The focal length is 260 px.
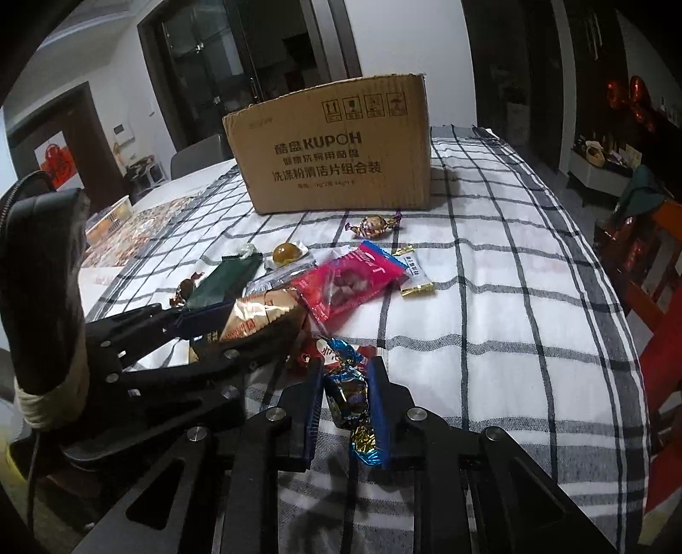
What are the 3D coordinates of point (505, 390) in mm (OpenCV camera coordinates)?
(96, 58, 128)

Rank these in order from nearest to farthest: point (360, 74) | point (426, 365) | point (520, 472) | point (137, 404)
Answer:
point (520, 472) → point (137, 404) → point (426, 365) → point (360, 74)

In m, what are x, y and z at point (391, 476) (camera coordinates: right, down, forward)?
(0.024, 0.095, 0.111)

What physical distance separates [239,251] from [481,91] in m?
3.577

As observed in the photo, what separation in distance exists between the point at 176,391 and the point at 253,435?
48 mm

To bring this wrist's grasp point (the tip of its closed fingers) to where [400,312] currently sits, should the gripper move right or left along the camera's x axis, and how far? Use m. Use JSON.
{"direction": "right", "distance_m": 0.039}

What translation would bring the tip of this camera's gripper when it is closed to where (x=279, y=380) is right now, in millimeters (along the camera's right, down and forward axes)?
(-45, 22, 36)

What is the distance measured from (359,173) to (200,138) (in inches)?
83.32

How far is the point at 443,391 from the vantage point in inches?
5.41

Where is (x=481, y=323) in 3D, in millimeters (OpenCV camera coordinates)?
(94, 21, 163)

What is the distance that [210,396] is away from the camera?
84 mm

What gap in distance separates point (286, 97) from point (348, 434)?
0.975ft

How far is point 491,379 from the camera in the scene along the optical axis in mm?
135

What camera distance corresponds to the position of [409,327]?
0.176 meters

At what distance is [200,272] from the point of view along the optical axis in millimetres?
279

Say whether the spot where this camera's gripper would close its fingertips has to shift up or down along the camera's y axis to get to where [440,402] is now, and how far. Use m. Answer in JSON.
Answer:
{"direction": "down", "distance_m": 0.025}

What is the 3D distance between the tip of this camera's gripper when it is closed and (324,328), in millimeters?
55

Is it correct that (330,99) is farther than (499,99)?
No

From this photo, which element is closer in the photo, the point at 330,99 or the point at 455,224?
the point at 330,99

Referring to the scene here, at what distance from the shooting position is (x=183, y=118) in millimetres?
1475

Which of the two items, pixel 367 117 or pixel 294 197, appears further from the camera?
pixel 294 197

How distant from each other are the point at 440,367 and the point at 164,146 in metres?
2.487

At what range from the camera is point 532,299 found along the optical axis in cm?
16.6

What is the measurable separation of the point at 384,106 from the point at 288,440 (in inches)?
10.16

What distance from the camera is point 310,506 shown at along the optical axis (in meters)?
0.106

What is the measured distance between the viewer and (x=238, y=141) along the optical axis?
0.862 feet

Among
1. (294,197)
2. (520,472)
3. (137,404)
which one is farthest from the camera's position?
(294,197)
